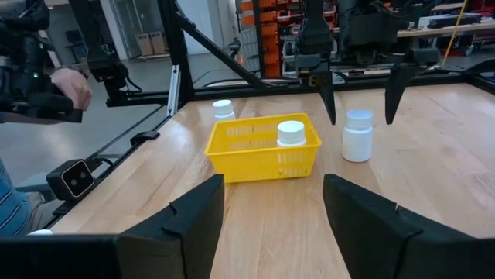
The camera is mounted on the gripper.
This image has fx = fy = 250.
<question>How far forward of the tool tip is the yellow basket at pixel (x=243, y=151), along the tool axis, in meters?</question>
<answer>around 0.203 meters</answer>
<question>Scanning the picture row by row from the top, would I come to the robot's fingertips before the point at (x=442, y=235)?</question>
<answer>yes</answer>
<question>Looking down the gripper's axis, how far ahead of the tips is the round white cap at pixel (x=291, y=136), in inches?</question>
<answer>around 8.4 inches</answer>
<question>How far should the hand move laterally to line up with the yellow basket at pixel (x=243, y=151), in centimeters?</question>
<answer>1.8 centimeters to the left</answer>
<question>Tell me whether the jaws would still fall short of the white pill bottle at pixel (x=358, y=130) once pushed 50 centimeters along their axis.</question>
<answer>no</answer>
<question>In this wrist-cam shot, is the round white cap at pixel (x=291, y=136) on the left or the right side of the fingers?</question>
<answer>right</answer>
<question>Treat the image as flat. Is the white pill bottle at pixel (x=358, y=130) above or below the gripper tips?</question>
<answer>above</answer>
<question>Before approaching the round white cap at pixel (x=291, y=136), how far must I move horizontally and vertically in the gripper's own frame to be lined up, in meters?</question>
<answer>0.044 meters to the right, then 0.053 meters down</answer>
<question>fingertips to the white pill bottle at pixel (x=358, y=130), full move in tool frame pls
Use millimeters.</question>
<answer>142 millimeters to the right, then 54 millimeters down, then 237 millimeters forward</answer>
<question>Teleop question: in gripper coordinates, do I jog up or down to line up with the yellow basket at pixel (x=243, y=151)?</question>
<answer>down</answer>
